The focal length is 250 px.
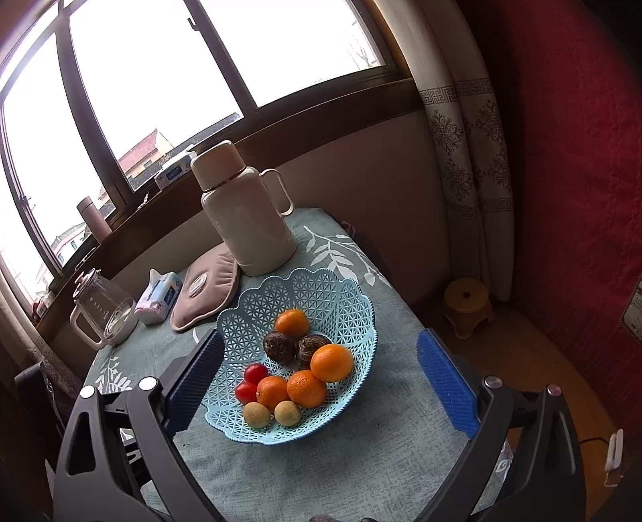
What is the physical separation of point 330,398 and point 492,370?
859mm

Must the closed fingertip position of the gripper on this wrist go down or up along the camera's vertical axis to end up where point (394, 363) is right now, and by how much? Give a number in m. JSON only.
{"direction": "down", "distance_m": 0.063}

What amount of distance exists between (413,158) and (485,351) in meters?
0.789

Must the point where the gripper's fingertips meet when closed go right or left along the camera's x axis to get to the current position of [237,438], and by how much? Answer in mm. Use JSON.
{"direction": "left", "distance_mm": 71}

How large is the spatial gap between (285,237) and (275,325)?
210 millimetres

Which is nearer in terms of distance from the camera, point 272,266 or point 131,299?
point 272,266

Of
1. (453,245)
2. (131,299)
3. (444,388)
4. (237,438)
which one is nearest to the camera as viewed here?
(444,388)

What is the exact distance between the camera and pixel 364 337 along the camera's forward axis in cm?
23.4

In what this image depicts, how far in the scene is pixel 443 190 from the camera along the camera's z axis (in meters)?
0.806

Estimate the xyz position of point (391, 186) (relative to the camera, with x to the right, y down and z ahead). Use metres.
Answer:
(0.239, -0.251, 0.761)

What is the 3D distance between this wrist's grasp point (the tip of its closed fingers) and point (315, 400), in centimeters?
11.9

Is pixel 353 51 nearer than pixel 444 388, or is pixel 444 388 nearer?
pixel 444 388

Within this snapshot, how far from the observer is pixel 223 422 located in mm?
197

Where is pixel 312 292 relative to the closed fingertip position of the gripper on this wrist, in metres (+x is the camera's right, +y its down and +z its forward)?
(-0.008, 0.001, 0.186)

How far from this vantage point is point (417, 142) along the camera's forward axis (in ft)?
2.329

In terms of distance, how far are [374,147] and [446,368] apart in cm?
73.4

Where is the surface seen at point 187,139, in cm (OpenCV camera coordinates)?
(-43.0, -40.9, 65.6)

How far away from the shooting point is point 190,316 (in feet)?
1.334

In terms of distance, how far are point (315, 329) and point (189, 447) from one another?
0.236 metres

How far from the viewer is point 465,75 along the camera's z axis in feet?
1.511

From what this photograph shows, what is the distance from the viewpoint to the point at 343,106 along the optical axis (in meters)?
0.602

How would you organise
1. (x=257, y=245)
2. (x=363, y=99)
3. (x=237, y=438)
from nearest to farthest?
(x=237, y=438) → (x=257, y=245) → (x=363, y=99)

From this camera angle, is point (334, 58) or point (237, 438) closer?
point (237, 438)

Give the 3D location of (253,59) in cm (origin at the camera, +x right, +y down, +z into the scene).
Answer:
(-20.5, -64.8, 56.5)

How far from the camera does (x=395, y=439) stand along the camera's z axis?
0.537 ft

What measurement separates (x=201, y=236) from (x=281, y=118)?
43.8cm

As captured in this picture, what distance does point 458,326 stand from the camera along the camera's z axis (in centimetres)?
88.1
